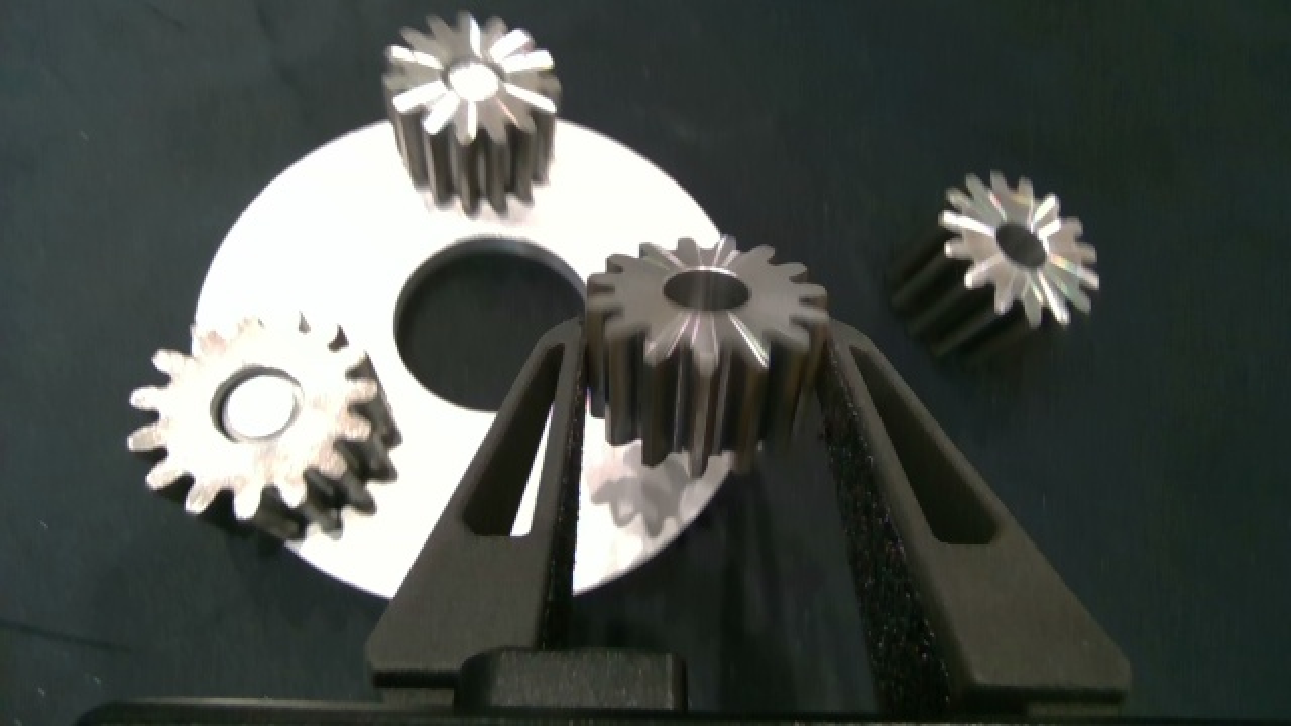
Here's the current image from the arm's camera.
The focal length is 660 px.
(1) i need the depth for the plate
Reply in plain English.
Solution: I'd say 164 mm.
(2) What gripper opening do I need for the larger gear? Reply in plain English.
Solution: My estimate is 54 mm.
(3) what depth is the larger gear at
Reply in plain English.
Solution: Maybe 179 mm.
